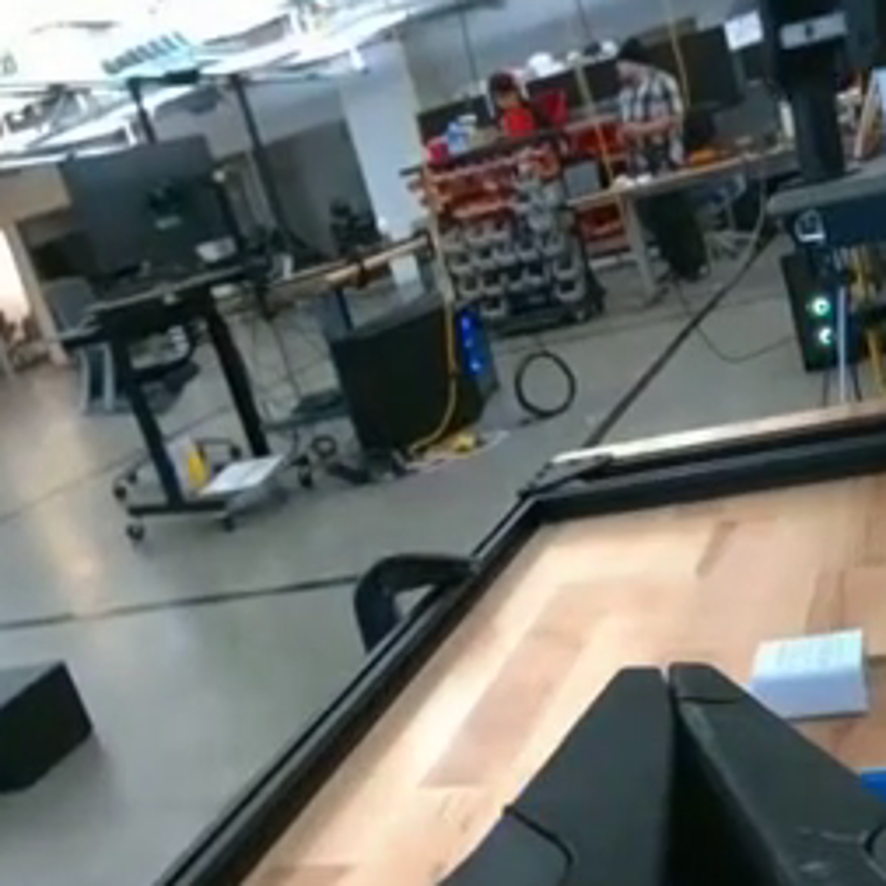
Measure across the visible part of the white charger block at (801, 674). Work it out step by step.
Physical size ~ 4.5 cm
Edge pixels: (754, 674), (863, 674)
Apparent size = 863 - 754 = 109 px
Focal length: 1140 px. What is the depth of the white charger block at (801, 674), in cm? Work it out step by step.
Distance from the camera = focal length * physical size / apparent size = 1140 * 4.5 / 109 = 47.1 cm
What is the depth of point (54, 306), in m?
5.186
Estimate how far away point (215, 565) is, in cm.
385.6
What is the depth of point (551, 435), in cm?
410.3
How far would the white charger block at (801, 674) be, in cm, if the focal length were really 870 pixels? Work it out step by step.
Distance from the camera = focal length * physical size / apparent size = 870 * 4.5 / 109 = 35.9 cm
